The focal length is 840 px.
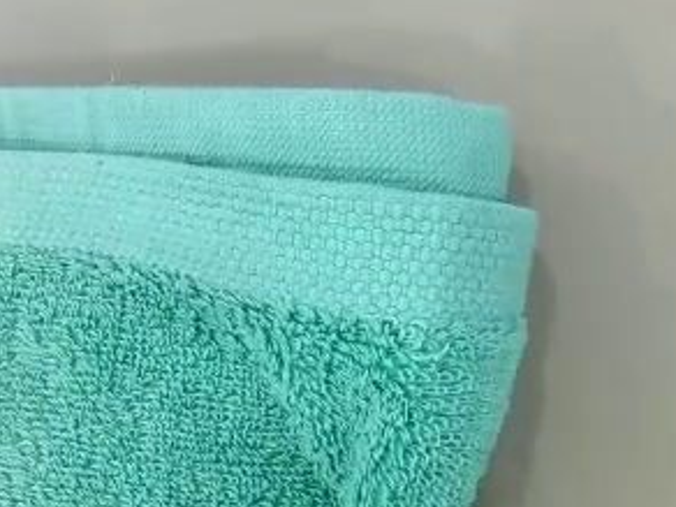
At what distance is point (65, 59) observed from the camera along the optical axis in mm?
169

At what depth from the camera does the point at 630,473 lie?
0.481ft

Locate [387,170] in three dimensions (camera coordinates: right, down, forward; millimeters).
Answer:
(8, -13, 131)

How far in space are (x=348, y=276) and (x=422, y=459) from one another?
0.030m

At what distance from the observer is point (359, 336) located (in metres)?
0.129

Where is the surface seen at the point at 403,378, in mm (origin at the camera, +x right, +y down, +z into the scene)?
(10, 19, 127)

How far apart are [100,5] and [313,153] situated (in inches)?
2.63

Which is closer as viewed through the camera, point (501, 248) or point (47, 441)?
point (501, 248)

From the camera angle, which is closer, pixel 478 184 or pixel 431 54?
pixel 478 184

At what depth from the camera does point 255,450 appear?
141 millimetres

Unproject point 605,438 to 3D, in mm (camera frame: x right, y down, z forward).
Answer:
(50, 34, 147)

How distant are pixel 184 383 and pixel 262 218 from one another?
33 millimetres

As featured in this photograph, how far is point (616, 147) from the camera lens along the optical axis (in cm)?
14.5

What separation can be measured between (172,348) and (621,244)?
3.21 inches

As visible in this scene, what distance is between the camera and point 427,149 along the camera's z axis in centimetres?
12.9

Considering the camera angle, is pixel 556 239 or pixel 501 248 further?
pixel 556 239

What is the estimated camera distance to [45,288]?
0.148 m

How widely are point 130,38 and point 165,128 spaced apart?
35mm

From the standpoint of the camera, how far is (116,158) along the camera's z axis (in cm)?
14.2

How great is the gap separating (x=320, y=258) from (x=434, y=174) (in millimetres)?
22

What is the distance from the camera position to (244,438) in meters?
0.141
